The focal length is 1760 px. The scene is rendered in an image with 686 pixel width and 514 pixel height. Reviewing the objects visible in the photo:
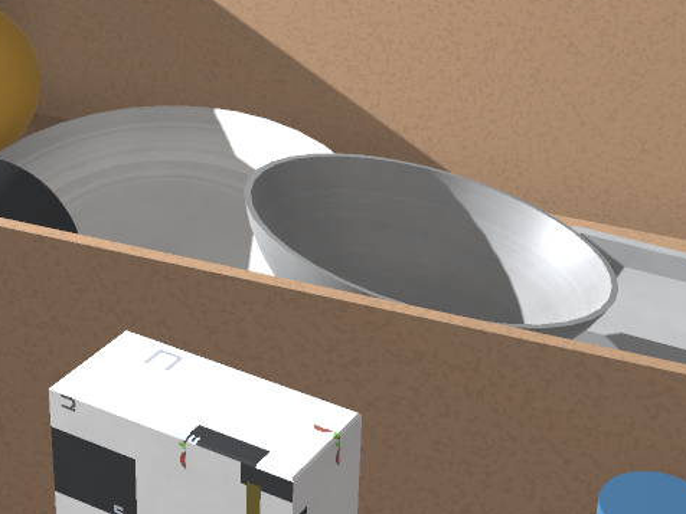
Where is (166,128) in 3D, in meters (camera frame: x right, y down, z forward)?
(-0.090, -0.066, 0.905)

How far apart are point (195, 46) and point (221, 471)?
54.8cm

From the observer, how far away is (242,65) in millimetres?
999

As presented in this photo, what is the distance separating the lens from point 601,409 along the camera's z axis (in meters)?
0.548

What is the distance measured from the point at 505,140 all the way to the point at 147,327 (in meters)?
0.408

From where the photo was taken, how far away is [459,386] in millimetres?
563

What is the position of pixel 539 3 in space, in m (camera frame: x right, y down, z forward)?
(0.102, -0.132, 0.920)

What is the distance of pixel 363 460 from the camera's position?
59.0 cm

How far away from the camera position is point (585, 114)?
0.940 m

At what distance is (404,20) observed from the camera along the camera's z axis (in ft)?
3.121

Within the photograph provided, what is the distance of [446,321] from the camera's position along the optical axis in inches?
21.81

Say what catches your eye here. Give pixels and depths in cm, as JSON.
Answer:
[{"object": "bowl", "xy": [425, 242], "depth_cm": 82.3}]

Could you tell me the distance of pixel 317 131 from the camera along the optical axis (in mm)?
1002
